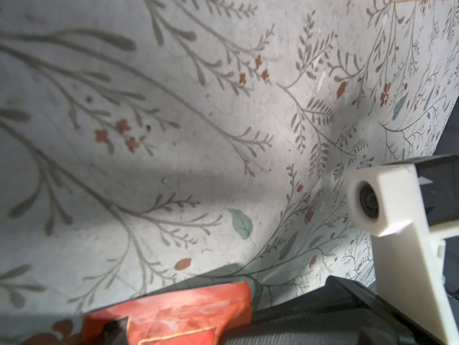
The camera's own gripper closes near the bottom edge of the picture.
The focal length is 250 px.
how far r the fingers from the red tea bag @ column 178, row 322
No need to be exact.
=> 3 cm
